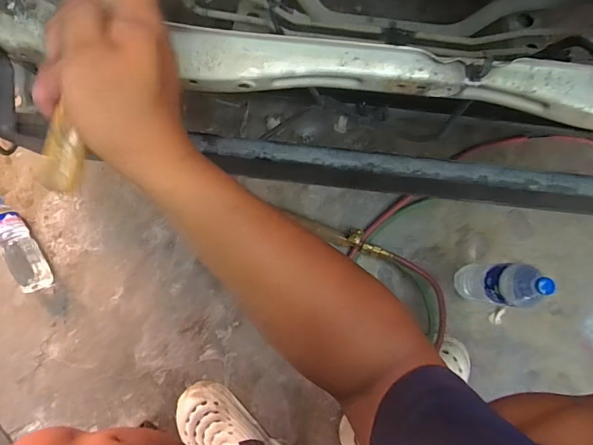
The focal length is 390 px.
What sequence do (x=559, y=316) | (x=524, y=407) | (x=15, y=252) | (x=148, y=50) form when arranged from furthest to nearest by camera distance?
1. (x=559, y=316)
2. (x=15, y=252)
3. (x=524, y=407)
4. (x=148, y=50)

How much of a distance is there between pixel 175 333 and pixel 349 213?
0.45 meters

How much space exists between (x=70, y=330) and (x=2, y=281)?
0.17 m

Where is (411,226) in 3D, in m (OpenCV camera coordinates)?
(0.246, 0.009, 0.848)

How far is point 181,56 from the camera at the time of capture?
1.221ft

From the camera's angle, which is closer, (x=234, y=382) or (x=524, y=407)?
(x=524, y=407)

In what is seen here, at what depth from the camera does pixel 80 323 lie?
0.82 meters

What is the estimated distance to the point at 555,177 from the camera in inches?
18.67

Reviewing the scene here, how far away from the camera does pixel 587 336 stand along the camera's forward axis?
89.4cm

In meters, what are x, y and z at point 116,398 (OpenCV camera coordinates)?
(-0.368, 0.360, 0.805)

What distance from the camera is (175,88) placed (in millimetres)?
267

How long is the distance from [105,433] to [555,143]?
34.45 inches

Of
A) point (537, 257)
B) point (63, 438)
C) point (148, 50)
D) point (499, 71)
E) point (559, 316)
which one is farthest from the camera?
point (537, 257)

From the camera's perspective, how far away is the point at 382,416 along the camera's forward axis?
27.6 centimetres

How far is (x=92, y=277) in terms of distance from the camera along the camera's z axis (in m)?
0.83

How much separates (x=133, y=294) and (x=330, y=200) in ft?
1.52

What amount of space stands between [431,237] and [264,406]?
0.50 m

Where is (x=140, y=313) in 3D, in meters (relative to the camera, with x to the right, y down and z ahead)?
(-0.328, 0.191, 0.825)

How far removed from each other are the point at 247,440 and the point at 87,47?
2.323ft

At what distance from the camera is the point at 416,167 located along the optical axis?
0.45m

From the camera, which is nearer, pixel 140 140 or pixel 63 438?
pixel 140 140

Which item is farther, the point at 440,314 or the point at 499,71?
the point at 440,314

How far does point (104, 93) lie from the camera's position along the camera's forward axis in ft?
0.75
